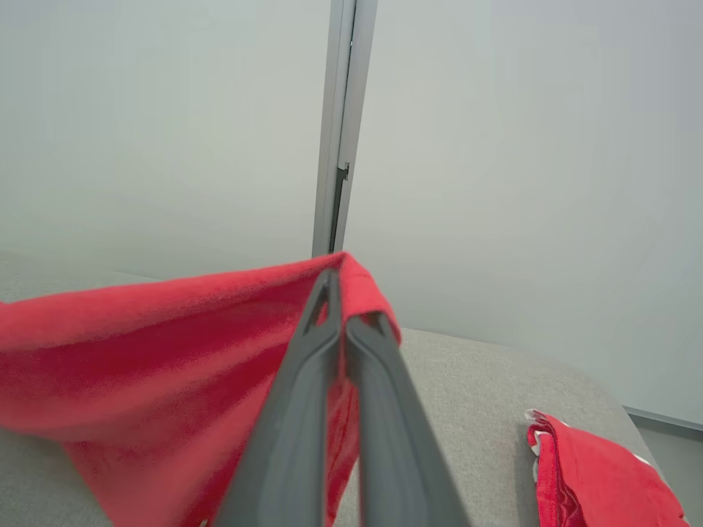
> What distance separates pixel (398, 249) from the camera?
28.4 in
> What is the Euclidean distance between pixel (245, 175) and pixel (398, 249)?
13.1 in
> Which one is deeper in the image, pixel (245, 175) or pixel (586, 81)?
pixel (245, 175)
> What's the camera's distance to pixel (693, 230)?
23.3 in
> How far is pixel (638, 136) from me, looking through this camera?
21.2 in
